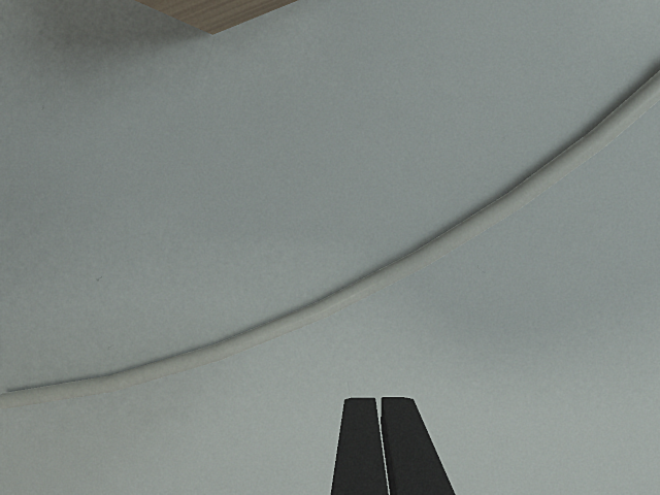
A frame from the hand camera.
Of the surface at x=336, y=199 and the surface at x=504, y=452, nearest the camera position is the surface at x=336, y=199.
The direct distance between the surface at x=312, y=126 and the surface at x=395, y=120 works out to 2.2 cm.
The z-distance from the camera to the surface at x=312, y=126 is 12.5 cm.
